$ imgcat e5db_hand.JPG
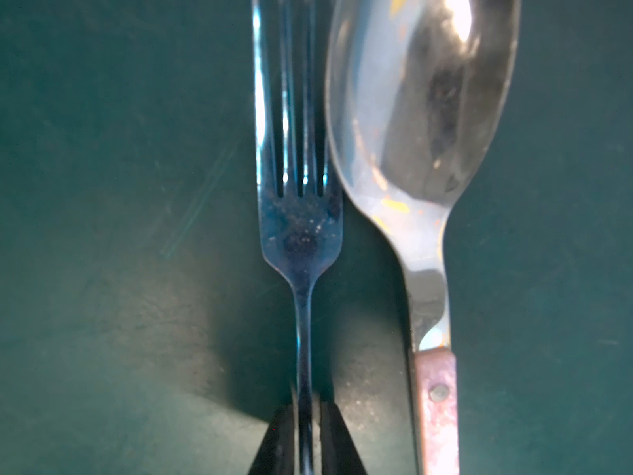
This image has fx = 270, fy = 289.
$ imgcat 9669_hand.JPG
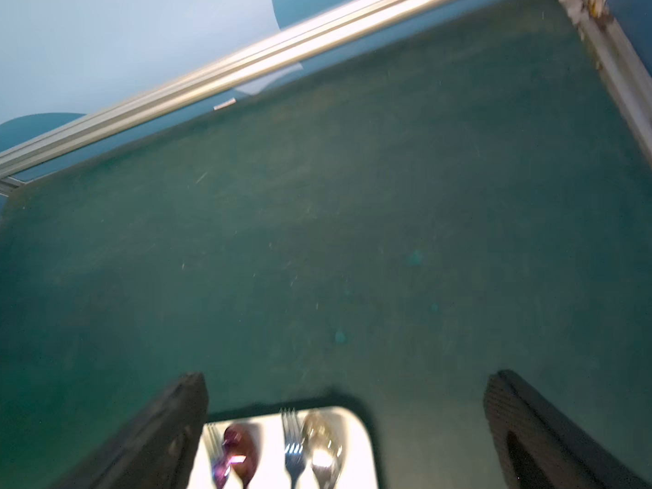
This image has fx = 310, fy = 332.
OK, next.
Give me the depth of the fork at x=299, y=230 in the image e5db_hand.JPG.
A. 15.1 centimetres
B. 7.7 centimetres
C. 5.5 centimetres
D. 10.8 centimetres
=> B. 7.7 centimetres
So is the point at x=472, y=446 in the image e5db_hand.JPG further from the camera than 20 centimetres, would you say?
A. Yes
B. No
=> B. No
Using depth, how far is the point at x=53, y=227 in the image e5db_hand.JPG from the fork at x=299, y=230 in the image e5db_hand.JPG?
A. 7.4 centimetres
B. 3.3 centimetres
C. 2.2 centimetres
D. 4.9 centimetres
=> A. 7.4 centimetres
